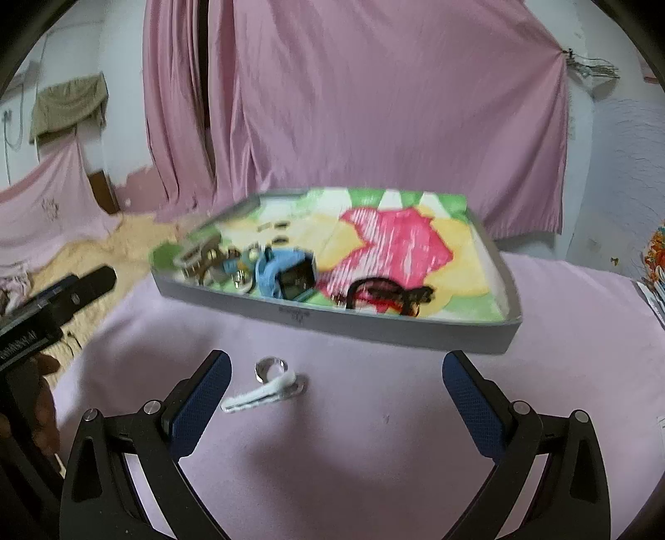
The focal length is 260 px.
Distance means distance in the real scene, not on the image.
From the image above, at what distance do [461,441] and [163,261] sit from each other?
1.039 feet

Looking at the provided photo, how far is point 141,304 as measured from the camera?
229 mm

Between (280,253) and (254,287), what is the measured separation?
0.04 meters

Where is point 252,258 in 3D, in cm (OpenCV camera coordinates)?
(-7.9, -2.1, 23.9)

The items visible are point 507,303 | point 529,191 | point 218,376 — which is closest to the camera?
point 218,376

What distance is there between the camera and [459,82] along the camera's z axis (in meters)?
0.66

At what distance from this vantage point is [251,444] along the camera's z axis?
0.12 meters

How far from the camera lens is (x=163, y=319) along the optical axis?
0.21 meters

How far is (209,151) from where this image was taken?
118.9 centimetres

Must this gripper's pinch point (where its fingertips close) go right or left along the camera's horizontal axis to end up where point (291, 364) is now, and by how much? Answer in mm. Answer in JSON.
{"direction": "left", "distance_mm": 31}

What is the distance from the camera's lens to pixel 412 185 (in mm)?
918

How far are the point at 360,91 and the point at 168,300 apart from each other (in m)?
0.95

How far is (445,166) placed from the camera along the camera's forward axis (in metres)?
0.85

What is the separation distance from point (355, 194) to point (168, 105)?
1530 millimetres

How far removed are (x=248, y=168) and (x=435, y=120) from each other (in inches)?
29.29

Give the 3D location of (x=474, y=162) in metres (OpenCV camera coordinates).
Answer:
(0.542, -0.456, 0.808)

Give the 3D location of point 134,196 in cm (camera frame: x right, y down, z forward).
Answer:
(-169.7, -71.3, 159.2)

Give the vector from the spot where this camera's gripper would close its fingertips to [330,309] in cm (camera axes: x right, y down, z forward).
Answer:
(-0.4, -1.7, 3.9)

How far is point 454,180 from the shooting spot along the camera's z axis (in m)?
0.86

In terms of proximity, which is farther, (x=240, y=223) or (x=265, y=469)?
(x=240, y=223)

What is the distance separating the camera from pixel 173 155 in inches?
50.17

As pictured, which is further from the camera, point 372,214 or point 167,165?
point 167,165

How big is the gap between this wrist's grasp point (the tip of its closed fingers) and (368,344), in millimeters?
60

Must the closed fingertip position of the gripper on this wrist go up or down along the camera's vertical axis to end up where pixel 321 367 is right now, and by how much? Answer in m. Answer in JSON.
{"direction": "down", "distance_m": 0.024}

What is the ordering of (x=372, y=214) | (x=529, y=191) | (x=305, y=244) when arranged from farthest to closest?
(x=529, y=191)
(x=372, y=214)
(x=305, y=244)

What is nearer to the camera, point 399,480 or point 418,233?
point 399,480
